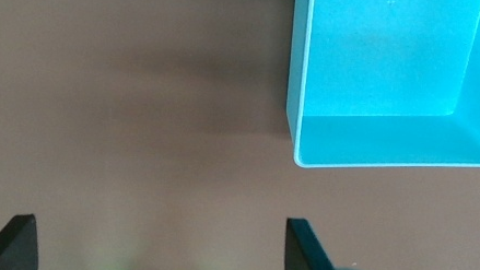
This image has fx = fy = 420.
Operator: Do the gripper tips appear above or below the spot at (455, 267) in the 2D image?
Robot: The gripper tips appear above the spot at (455, 267) in the 2D image.
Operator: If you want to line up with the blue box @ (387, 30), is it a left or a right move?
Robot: Easy: right.
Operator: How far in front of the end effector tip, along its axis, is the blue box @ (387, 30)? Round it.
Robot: Approx. 0.35m.
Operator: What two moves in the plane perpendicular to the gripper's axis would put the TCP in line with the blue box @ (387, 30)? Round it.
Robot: Go 0.25m right and 0.07m up.
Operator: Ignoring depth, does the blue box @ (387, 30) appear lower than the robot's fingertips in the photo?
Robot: No.
